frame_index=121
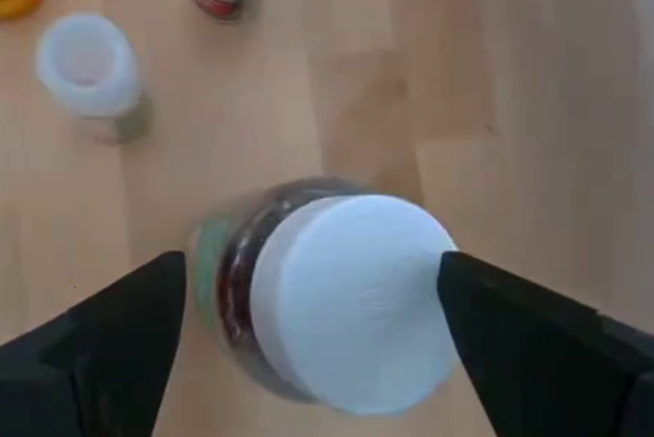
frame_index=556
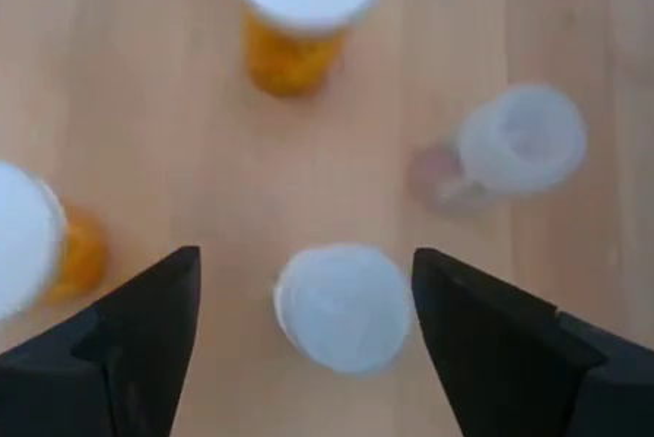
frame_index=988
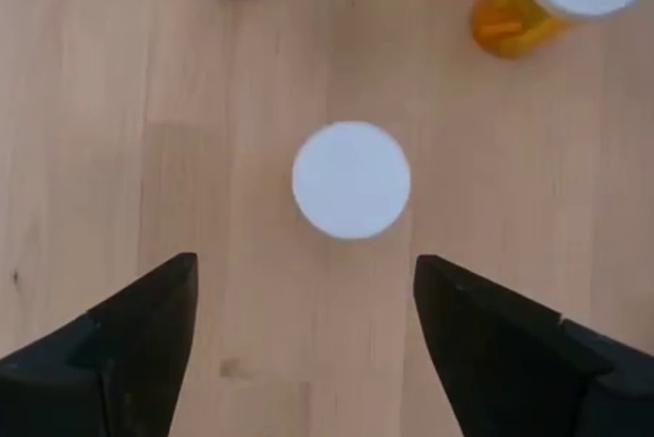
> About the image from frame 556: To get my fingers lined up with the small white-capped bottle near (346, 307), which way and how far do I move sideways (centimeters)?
right by 1.1 centimetres
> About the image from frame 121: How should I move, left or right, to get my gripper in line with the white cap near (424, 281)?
right
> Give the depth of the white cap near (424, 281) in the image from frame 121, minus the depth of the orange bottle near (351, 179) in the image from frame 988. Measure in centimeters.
-7.0 centimetres
